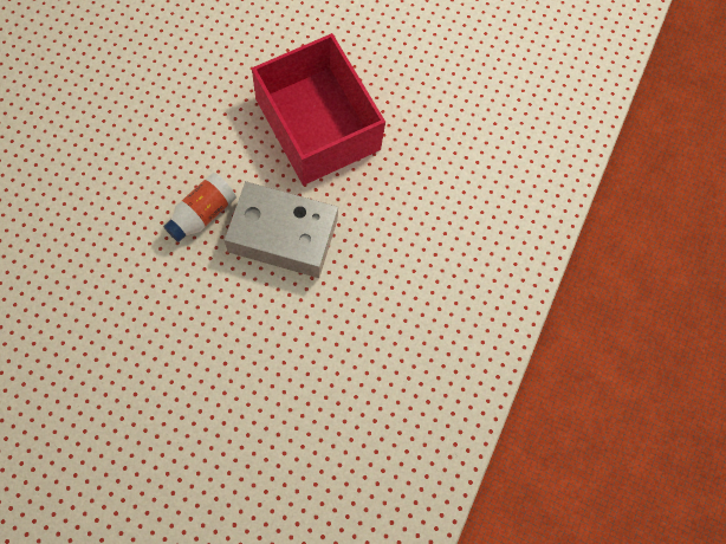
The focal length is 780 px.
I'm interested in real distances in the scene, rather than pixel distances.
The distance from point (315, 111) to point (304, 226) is 20.1 cm.
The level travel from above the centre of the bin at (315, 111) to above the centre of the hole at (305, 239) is 19.6 cm.
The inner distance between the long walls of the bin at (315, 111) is 11.4 cm.
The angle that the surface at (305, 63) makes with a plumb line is 0°.
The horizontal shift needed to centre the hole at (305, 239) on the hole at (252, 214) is 7.8 cm.
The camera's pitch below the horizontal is 71°.
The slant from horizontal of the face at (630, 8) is 0°.
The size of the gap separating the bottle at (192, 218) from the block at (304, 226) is 1.0 cm.
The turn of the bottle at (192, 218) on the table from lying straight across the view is 47°.
